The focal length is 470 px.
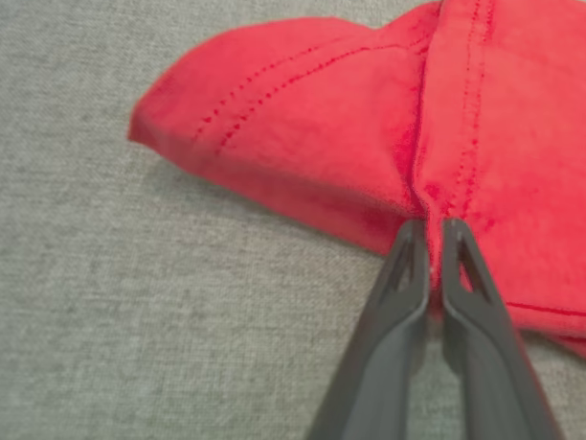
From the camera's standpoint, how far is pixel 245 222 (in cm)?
11.5

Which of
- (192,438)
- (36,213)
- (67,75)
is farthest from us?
(67,75)

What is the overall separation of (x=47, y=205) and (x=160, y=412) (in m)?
0.053

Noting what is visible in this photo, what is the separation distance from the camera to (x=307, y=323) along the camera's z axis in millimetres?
102

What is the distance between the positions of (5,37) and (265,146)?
0.086 m

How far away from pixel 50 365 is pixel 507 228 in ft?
0.324

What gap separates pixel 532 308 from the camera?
0.319 ft

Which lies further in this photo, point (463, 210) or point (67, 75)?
point (67, 75)

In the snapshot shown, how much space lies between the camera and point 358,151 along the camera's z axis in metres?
0.110

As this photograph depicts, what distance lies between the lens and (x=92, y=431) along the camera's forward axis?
92 millimetres

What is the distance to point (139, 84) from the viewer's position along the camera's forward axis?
0.455 ft

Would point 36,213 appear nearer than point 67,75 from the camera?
Yes

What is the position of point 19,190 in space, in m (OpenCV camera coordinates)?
(-0.058, -0.007, 0.119)

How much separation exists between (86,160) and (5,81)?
35 mm

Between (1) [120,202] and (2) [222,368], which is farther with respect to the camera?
(1) [120,202]

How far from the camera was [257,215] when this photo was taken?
117mm

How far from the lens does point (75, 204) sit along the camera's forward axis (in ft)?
0.383

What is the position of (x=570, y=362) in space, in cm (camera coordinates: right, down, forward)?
(6.4, 3.4, 9.8)

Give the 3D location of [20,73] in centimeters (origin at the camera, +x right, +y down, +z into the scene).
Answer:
(-6.9, -3.8, 14.0)

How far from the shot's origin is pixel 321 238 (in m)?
0.114

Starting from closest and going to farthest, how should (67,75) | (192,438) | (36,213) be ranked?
(192,438) < (36,213) < (67,75)

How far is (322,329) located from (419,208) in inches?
1.34

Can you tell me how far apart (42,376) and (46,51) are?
9.1 cm
